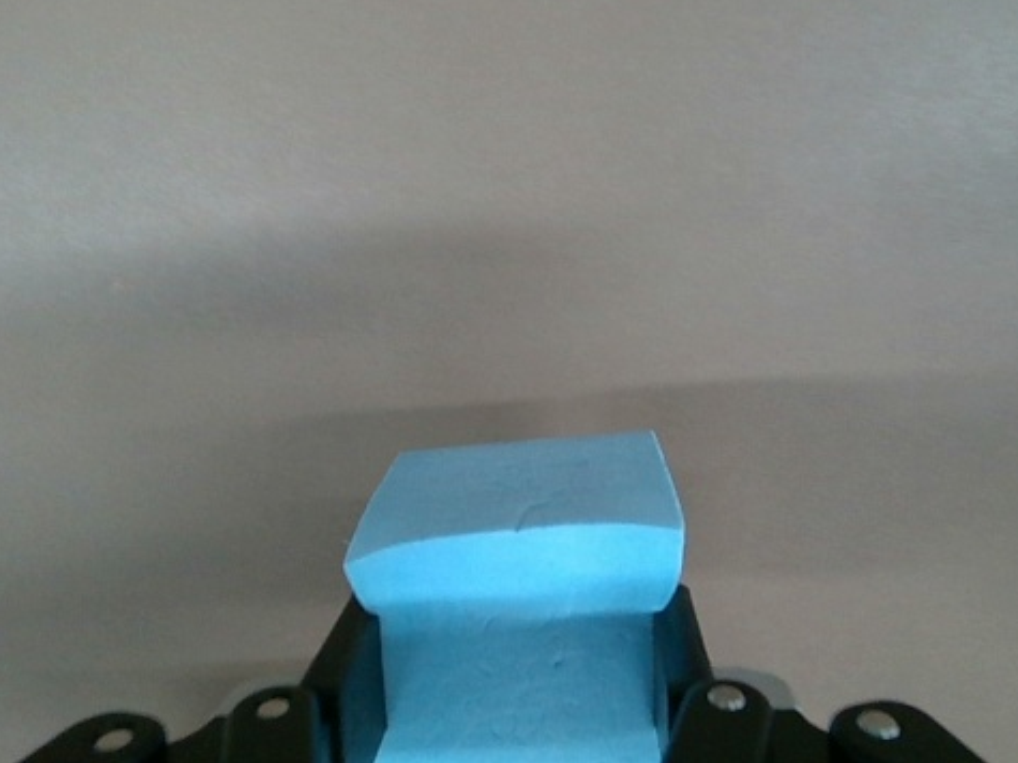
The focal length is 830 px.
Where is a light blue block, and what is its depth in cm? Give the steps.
Pixel: (515, 566)
Edges: (382, 633), (650, 633)
Span in the image = 650 − 382 = 268 px
Real span ≈ 4.6 cm
Depth = focal length × real span ÷ span in the image = 830 × 4.6 ÷ 268 = 14.2 cm
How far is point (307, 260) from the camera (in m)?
0.269
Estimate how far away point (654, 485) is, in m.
0.156
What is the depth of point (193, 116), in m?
0.265
